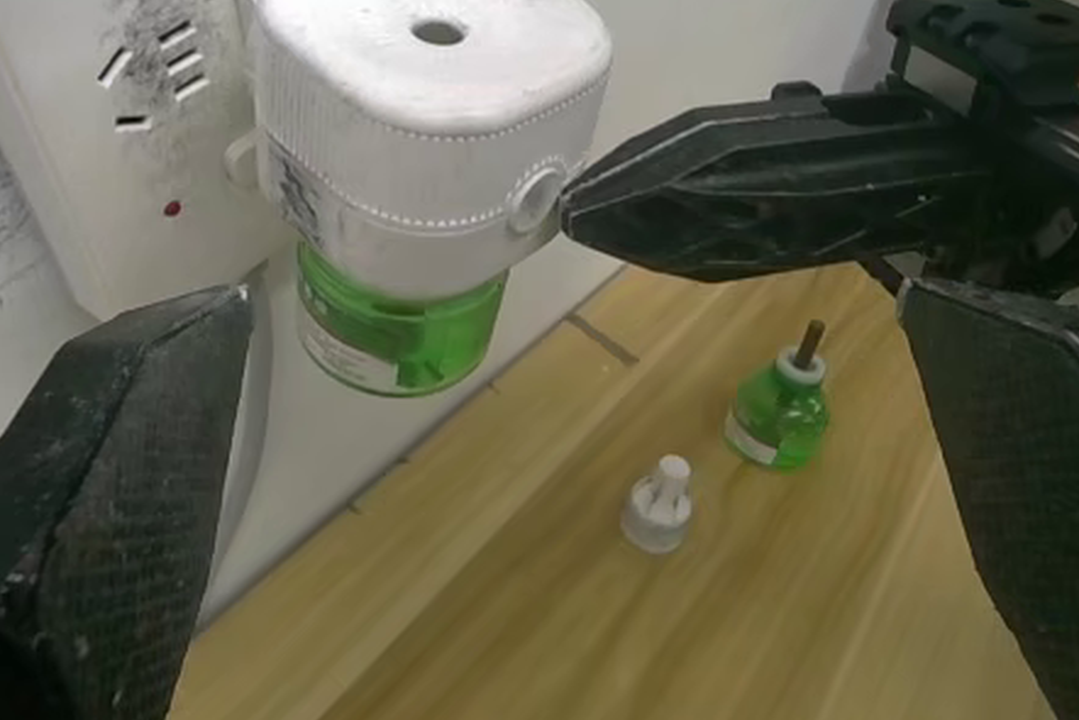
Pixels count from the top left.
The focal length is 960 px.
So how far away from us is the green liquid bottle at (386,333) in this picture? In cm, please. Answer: 17.2 cm.
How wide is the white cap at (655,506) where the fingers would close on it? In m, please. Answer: 0.025 m.
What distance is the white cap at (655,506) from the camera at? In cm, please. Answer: 37.6 cm.
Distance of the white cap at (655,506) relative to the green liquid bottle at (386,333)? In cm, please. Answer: 23.7 cm.
